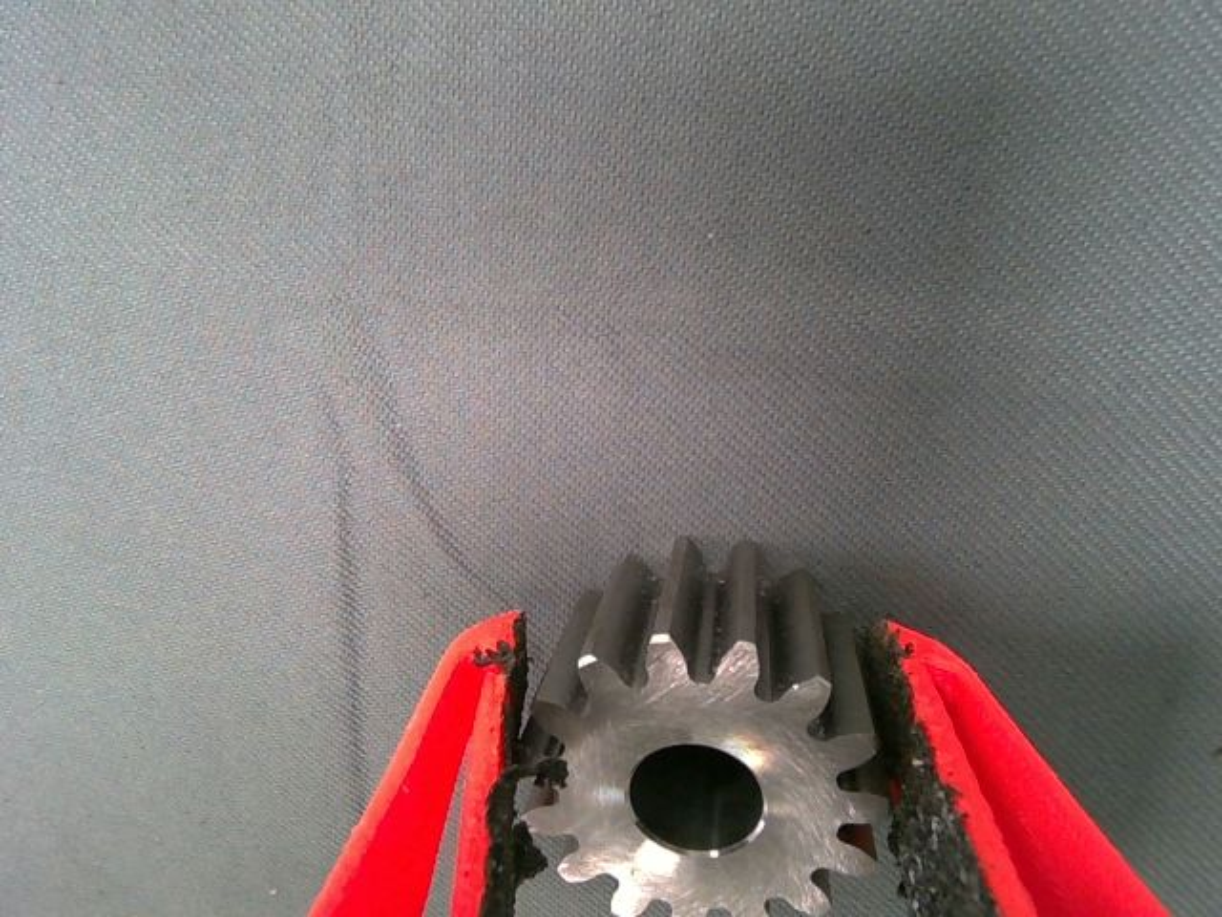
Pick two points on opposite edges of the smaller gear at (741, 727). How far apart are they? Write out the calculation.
Physical span ≈ 3.6 cm
Edges: (535, 727), (871, 727)
Apparent span = 871 − 535 = 336 px
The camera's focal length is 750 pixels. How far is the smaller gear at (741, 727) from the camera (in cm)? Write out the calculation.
Depth = focal length × physical span / apparent span = 750 × 3.6 / 336 = 8.0 cm
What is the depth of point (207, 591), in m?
0.12
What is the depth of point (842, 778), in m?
0.08
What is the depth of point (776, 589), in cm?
9.8
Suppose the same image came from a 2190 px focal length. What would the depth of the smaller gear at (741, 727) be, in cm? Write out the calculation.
Depth = focal length × physical span / apparent span = 2190 × 3.6 / 336 = 23.5 cm
